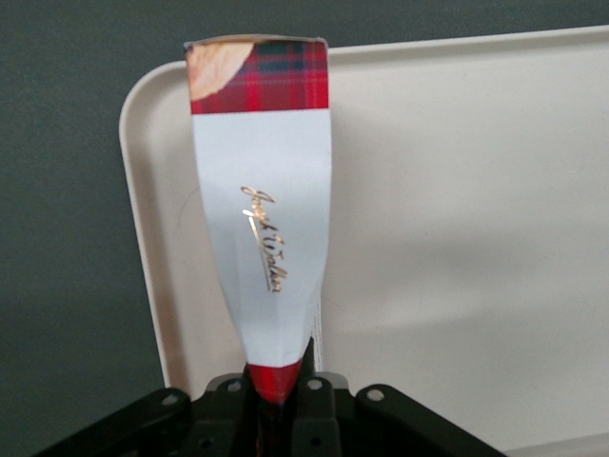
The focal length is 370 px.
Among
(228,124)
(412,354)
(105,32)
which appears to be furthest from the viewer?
(412,354)

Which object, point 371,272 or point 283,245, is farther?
point 371,272

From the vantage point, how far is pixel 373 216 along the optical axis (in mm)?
204

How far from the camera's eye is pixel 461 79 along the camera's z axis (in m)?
0.20

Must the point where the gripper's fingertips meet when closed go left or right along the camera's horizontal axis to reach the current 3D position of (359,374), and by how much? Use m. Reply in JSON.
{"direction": "right", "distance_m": 0.043}

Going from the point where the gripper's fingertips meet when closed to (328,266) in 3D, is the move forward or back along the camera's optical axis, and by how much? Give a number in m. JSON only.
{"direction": "forward", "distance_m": 0.043}

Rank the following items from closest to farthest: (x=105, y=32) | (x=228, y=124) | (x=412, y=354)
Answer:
1. (x=228, y=124)
2. (x=105, y=32)
3. (x=412, y=354)

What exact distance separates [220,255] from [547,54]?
0.21 meters

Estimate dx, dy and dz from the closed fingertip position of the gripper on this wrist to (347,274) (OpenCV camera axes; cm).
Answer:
(3.5, -2.9, 4.4)

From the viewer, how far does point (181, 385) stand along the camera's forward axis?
0.20 metres

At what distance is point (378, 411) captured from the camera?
0.10m

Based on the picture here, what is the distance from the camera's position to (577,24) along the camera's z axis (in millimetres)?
195

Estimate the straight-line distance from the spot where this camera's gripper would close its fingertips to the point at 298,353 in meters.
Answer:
0.05

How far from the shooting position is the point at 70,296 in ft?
0.64

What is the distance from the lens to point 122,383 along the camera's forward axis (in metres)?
0.21

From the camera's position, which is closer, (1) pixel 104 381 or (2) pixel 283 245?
(2) pixel 283 245

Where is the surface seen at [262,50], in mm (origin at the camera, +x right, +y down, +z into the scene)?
(-11, -46, 93)

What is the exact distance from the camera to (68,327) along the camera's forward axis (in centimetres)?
19.9

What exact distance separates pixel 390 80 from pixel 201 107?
12.9 centimetres

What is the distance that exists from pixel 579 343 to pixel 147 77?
11.48 inches

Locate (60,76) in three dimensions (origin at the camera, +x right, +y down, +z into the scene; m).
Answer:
(-0.120, -0.076, 0.178)

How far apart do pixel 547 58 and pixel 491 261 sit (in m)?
0.12

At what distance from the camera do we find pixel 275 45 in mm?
94

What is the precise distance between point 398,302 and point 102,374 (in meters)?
0.17

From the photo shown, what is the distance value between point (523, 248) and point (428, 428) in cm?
16.1

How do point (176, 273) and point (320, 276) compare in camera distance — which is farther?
point (176, 273)

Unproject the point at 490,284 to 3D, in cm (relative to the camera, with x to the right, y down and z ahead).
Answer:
(10.9, 3.0, 21.8)
